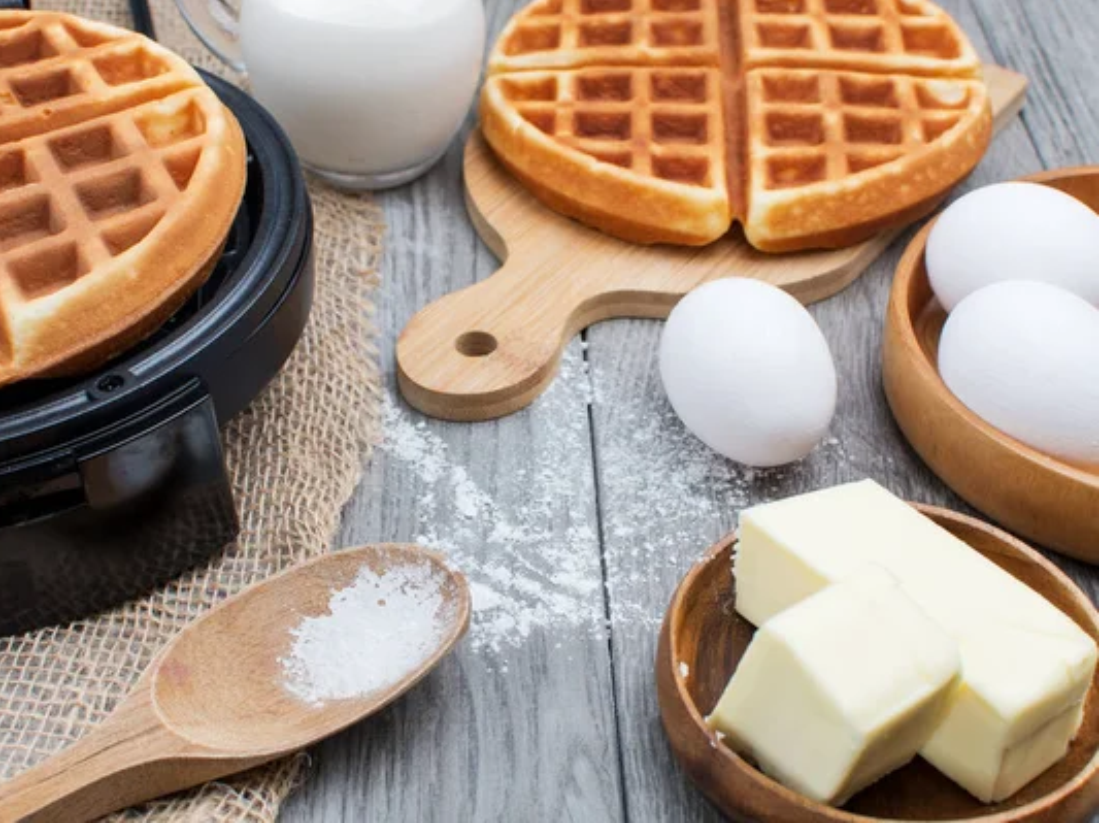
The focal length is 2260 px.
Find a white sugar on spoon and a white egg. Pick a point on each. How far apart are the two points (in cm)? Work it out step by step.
White sugar on spoon: at (368, 634), depth ≈ 60.4 cm
White egg: at (749, 372), depth ≈ 63.7 cm
Offset across the image ≈ 12.7 cm
Depth offset = 63.7 − 60.4 = 3.3 cm
Total distance = √(offset across the image² + depth offset²) = √(12.7² + 3.3²) = 13.1 cm
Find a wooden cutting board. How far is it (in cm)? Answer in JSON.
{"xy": [582, 289], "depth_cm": 72.5}
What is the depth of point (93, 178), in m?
0.643
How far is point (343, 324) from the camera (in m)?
0.725
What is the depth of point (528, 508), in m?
0.662
